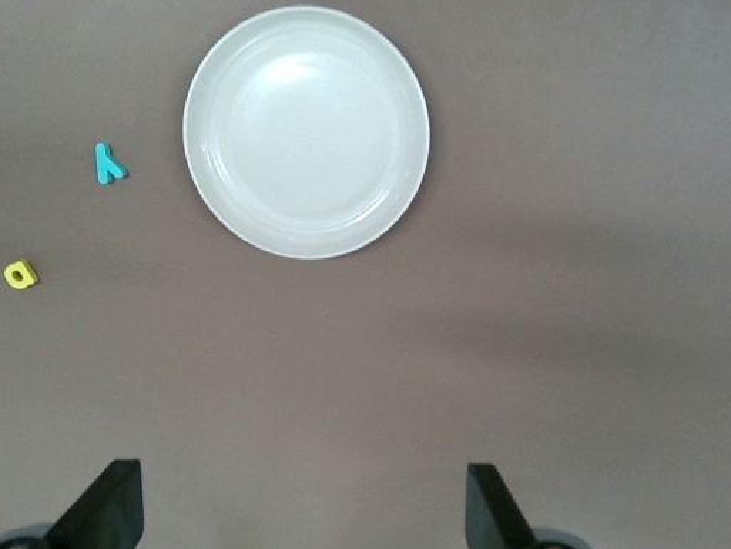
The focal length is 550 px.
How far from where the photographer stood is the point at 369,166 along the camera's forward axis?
46.7cm

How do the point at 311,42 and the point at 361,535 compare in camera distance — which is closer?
the point at 311,42

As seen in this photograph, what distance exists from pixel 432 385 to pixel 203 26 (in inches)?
14.92

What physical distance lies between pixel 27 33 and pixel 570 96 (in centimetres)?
44.9

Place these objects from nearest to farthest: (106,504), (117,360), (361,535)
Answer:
1. (106,504)
2. (117,360)
3. (361,535)

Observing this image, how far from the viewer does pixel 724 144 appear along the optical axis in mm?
459

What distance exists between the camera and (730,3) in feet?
1.39

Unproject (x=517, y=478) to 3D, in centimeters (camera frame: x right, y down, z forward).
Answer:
(15.6, 21.0, 57.1)

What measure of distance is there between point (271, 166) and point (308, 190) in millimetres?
38

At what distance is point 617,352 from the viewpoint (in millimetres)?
521

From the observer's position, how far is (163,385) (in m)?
0.55

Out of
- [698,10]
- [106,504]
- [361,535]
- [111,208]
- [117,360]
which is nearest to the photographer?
[106,504]

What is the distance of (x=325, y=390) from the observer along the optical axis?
1.786 ft

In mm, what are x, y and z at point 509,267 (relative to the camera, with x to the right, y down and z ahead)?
(128, -6, 497)

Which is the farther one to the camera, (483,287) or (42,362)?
(42,362)

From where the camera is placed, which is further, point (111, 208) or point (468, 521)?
point (111, 208)

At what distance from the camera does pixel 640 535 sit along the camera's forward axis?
590 millimetres

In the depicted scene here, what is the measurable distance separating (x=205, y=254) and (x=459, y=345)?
0.25 meters

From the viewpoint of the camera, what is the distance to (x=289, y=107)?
45.3 cm

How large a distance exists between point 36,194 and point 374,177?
30.7cm

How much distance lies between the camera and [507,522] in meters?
0.12

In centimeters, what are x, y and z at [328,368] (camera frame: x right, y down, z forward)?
(-3.6, 9.1, 53.6)

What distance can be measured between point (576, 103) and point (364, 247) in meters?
0.21
